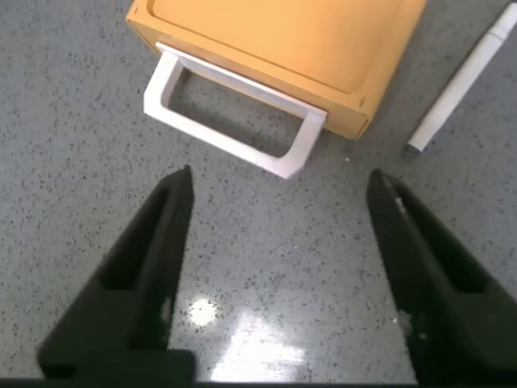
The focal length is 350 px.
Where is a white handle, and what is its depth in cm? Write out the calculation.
Position in the image: (282, 166)
Endpoints: (152, 77), (311, 148)
Size in the image = sqrt((311 - 152)^2 + (148 - 77)^2) = 174 px
Real size: about 14.6 cm
Depth = focal length * real size / size in the image = 350 * 14.6 / 174 = 29.4 cm
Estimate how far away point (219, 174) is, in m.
0.322
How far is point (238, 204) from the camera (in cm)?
31.7
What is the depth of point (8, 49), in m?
0.366
